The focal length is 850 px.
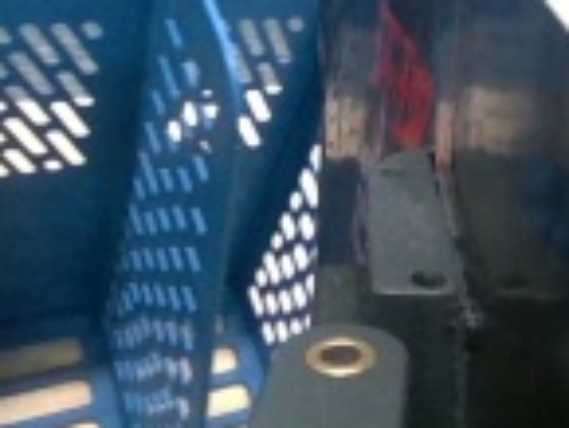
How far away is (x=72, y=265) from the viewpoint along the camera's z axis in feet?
1.448

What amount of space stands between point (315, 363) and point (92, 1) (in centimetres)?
25.9

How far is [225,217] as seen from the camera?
0.891 ft

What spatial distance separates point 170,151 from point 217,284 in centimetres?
5.6

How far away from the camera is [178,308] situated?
335mm

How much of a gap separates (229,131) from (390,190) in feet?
0.527

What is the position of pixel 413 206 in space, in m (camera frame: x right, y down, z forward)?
(0.015, -0.001, 0.097)

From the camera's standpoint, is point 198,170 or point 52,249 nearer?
point 198,170

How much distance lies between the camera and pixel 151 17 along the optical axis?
31.6cm

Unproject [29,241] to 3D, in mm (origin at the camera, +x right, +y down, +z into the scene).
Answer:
(-118, 12, 413)

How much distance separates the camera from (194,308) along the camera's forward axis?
12.31 inches

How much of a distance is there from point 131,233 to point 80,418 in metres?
0.120

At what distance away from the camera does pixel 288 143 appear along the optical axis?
41.0cm

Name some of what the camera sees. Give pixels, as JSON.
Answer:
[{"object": "dark glossy magazine", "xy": [559, 292]}]

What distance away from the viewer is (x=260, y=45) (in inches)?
13.90

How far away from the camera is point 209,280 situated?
29.3 centimetres
